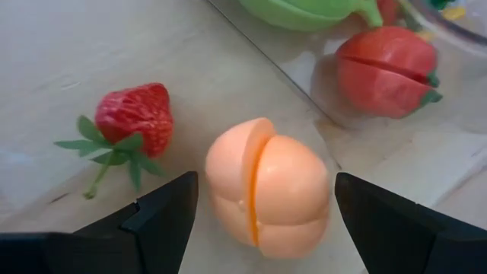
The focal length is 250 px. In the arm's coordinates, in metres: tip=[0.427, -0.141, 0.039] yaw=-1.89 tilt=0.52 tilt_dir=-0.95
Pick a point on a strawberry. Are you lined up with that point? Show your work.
Strawberry: at (131, 129)
Where the gripper would land: (268, 182)
Offset right in the picture ≈ -0.057 m
Offset up in the picture ≈ 0.021 m
Picture right, in the arm's axes = (cos(yaw), sin(yaw)) = (cos(-1.89), sin(-1.89)) = (-0.314, -0.949)
Picture up, in the arm's axes = (-sin(yaw), cos(yaw)) = (0.949, -0.314)
Move = offset right × picture right + offset up × picture up = -0.057 × (-0.314, -0.949) + 0.021 × (0.949, -0.314) = (0.038, 0.047) m
Goal = tip + move = (0.427, -0.141) + (0.038, 0.047) = (0.465, -0.094) m
Distance to move = √(0.038² + 0.047²) = 0.060 m
Lined up (within 0.02 m)? 0.060 ≥ 0.02, so no
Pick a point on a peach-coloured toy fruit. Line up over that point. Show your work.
Peach-coloured toy fruit: at (268, 174)
Where the gripper would land: (268, 182)
Offset right in the picture ≈ -0.008 m
Offset up in the picture ≈ 0.005 m
Picture right, in the arm's axes = (cos(yaw), sin(yaw)) = (cos(-1.89), sin(-1.89)) = (-0.314, -0.949)
Picture up, in the arm's axes = (-sin(yaw), cos(yaw)) = (0.949, -0.314)
Move = offset right × picture right + offset up × picture up = -0.008 × (-0.314, -0.949) + 0.005 × (0.949, -0.314) = (0.007, 0.006) m
Goal = tip + move = (0.427, -0.141) + (0.007, 0.006) = (0.434, -0.135) m
Distance to move = √(0.007² + 0.006²) = 0.009 m
Lined up before the move (within 0.02 m)? 0.009 < 0.02, so yes
